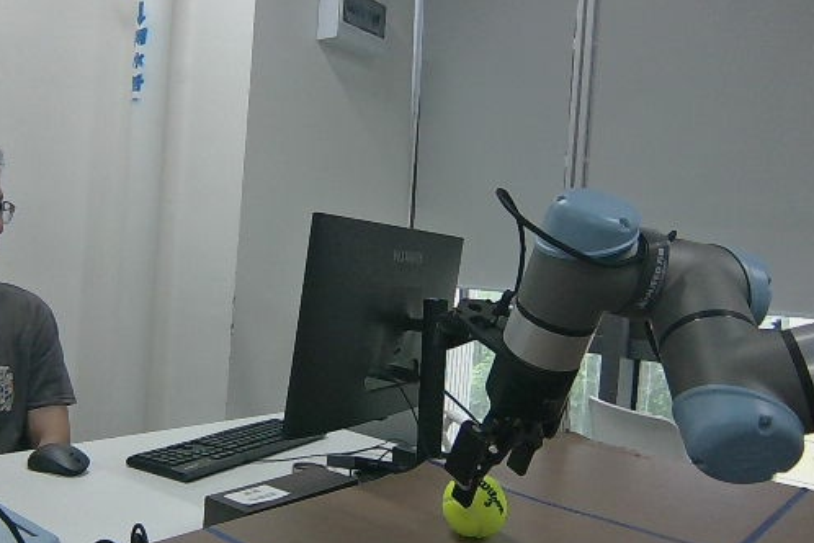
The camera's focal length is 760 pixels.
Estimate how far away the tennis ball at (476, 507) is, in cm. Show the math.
True size: about 6.8 cm
Endpoints: (443, 507), (507, 507)
Apparent size = 507 - 443 = 64 px
Distance from the camera = focal length * true size / apparent size = 760 * 6.8 / 64 = 80.8 cm
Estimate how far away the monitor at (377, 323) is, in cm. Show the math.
True size: about 31.4 cm
Endpoints: (363, 422), (391, 226)
Apparent size = sqrt((391 - 363)^2 + (422 - 226)^2) = 198 px
Distance from the camera = focal length * true size / apparent size = 760 * 31.4 / 198 = 120.5 cm
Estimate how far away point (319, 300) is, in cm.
105.6
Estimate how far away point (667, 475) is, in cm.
112.5
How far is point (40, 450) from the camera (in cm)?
126.8
